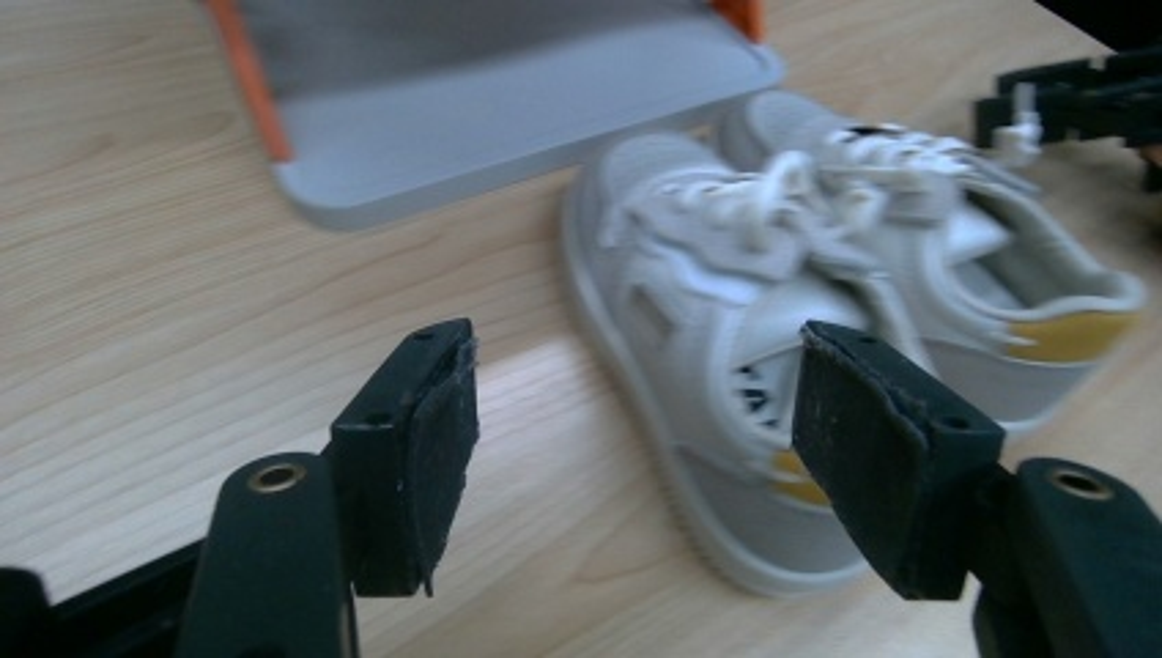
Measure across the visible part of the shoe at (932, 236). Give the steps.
Physical span ≈ 14.4 cm
Opposite edges: (768, 94), (1086, 371)
Span in the image = sqrt((1086 - 768)^2 + (371 - 94)^2) = 422 px
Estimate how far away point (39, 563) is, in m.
0.15
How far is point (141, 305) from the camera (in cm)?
18.9
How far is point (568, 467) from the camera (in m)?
0.18
